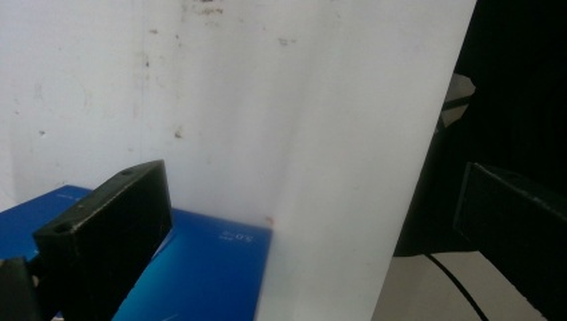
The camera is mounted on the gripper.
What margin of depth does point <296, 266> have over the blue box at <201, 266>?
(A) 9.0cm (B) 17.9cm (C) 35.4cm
A
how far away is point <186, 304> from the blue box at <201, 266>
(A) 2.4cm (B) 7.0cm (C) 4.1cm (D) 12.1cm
C
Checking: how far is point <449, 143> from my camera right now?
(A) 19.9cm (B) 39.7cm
B
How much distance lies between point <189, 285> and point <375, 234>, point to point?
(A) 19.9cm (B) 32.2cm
A
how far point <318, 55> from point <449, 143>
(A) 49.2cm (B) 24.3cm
B
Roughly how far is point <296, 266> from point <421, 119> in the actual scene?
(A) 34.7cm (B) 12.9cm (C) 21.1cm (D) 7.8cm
C
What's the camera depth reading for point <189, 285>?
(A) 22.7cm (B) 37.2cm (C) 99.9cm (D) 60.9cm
A
